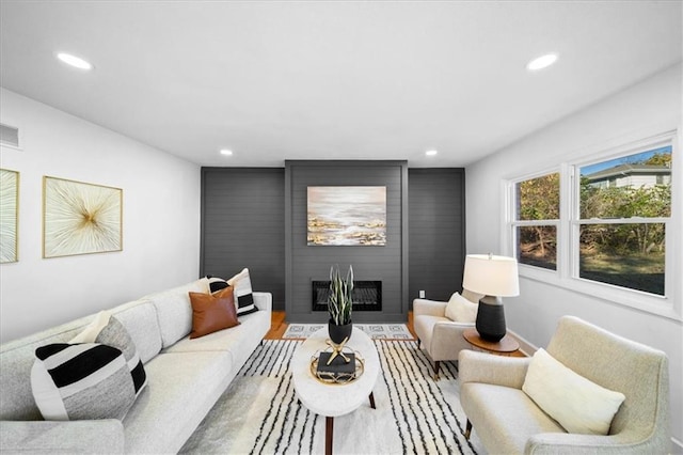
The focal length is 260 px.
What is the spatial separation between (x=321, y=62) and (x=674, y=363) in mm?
2963

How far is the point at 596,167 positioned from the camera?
236cm

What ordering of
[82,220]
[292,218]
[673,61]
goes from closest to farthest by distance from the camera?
[673,61], [82,220], [292,218]

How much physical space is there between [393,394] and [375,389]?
164 millimetres

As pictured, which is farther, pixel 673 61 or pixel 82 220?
pixel 82 220

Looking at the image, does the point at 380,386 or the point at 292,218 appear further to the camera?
the point at 292,218

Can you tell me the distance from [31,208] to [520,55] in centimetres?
375

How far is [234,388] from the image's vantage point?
2260mm

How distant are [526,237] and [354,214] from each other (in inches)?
90.4

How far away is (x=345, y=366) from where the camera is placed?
1.81 meters

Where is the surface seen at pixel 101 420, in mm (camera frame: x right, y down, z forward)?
(-1078, 867, 1151)

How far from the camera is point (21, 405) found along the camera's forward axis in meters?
1.20

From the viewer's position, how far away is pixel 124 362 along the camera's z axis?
56.2 inches

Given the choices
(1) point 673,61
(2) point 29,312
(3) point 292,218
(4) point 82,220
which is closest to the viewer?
(1) point 673,61

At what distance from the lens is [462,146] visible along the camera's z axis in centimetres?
332

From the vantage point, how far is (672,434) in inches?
66.2

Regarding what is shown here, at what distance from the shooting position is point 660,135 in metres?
1.78

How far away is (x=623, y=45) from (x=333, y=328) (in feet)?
8.38

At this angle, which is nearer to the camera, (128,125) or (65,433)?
(65,433)

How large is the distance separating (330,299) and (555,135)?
9.06 ft

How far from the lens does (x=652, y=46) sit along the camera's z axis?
1.46 meters

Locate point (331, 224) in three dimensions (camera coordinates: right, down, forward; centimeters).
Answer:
(-16, -4, 401)

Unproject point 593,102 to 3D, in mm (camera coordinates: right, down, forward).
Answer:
(2094, -1040, 2123)
